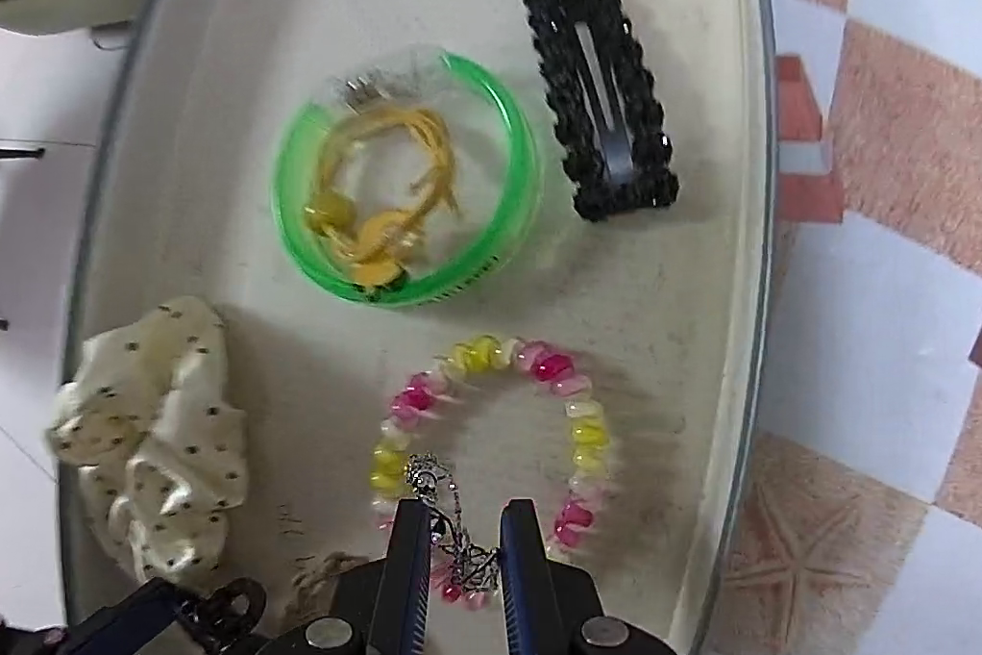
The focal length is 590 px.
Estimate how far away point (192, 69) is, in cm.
19.8
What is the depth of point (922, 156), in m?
0.12
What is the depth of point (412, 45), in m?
0.17
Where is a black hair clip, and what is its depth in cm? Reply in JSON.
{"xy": [618, 151], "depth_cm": 13.8}
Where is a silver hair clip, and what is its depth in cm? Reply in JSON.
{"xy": [468, 564], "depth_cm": 15.6}
